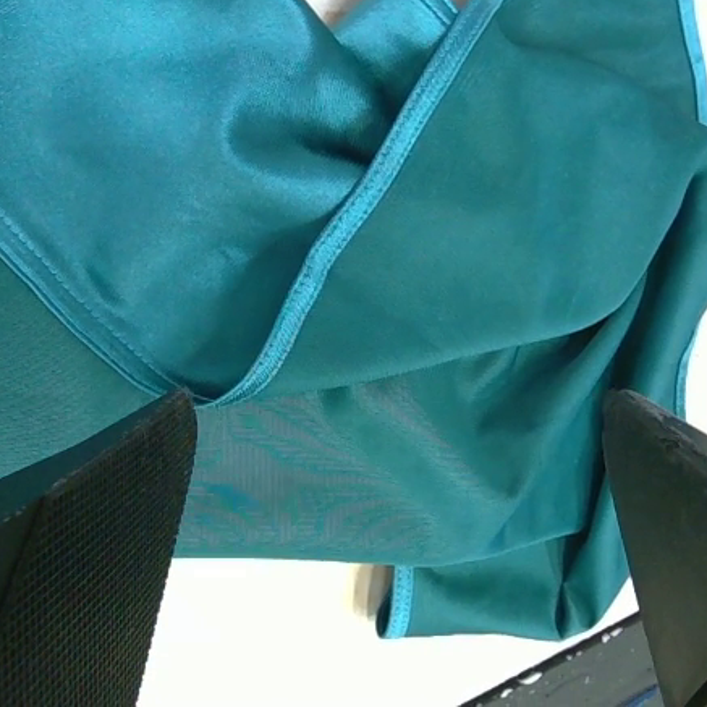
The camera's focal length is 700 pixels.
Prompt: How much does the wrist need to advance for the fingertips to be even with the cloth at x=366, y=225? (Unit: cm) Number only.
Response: 8

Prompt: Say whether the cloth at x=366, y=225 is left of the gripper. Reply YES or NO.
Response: YES

